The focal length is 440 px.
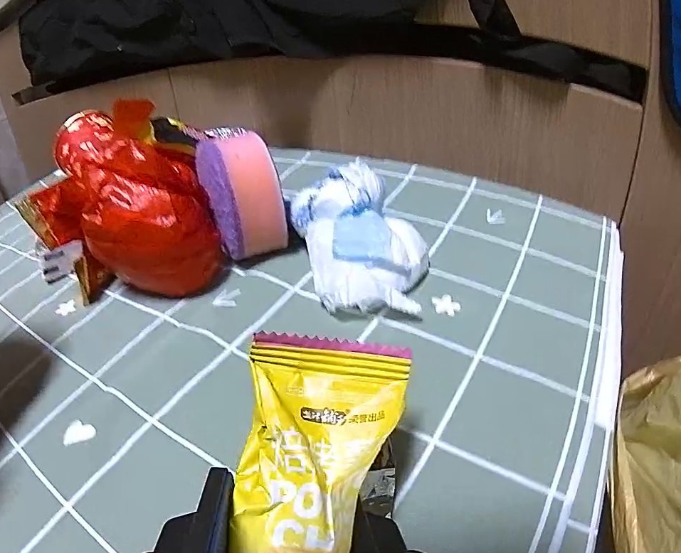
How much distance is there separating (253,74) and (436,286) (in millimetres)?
281

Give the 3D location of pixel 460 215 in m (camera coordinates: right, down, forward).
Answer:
(0.078, -0.042, 0.279)

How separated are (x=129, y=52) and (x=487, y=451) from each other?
19.46 inches

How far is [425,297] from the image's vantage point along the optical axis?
21.5 cm

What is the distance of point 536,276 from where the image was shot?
0.228m

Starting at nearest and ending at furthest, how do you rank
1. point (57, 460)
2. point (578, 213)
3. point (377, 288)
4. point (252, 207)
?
point (57, 460) → point (377, 288) → point (252, 207) → point (578, 213)

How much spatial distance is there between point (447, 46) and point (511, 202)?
123 mm

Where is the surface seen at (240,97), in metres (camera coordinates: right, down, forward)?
(-0.090, -0.180, 0.398)

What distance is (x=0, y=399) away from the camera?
16.6 centimetres

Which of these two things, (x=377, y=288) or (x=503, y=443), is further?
(x=377, y=288)

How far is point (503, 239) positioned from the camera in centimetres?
25.5

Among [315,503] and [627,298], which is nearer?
[315,503]

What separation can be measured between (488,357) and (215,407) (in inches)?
4.60

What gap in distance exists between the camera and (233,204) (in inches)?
8.54

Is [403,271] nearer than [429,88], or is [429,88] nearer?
[403,271]

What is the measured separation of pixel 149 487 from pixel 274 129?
34.6 cm

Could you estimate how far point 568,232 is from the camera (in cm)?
25.8

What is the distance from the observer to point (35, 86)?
0.534 meters

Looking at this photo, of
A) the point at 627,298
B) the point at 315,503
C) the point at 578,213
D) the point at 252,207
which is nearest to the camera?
the point at 315,503

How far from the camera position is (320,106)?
365mm

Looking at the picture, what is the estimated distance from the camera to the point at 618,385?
163 millimetres

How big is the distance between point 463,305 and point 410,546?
0.122m

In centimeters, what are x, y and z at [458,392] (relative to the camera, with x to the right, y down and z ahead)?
(4.8, 4.4, 16.5)
